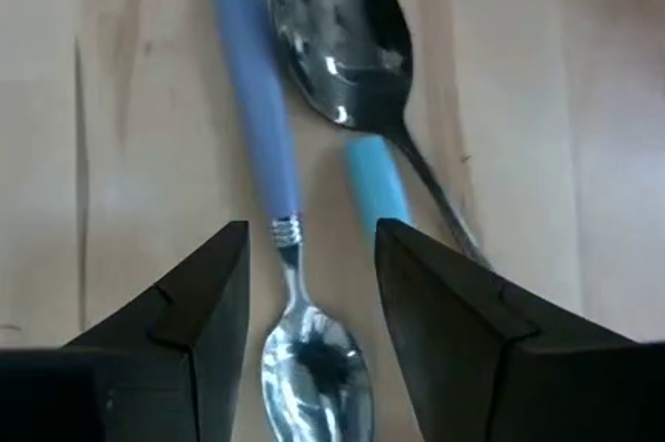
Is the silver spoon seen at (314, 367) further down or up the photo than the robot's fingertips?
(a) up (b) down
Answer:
(b) down
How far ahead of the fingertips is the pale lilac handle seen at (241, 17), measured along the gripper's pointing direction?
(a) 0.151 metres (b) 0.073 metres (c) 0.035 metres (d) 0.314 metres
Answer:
(b) 0.073 metres
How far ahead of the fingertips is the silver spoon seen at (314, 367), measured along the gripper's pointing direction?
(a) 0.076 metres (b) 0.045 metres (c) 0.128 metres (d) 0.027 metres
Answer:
(d) 0.027 metres
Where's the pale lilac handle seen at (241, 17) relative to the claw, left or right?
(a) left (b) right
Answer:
(a) left
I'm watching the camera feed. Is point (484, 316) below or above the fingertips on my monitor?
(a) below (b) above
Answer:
(a) below
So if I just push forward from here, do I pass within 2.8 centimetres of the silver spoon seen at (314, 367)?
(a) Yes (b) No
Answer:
(b) No
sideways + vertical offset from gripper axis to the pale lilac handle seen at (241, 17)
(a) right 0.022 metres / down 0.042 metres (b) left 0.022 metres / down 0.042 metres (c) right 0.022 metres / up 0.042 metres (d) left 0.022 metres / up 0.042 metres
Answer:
(d) left 0.022 metres / up 0.042 metres
